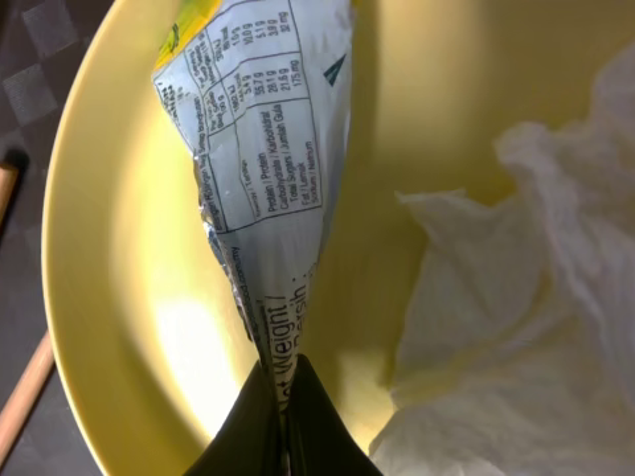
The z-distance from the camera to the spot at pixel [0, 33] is 100 mm.
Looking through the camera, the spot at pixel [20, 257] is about 108 mm away.
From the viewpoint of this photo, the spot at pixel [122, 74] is 87 mm away.
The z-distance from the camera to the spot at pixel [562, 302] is 105 mm.
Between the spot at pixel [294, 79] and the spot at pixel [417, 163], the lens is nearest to the spot at pixel [294, 79].
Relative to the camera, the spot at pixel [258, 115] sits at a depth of 82 mm.
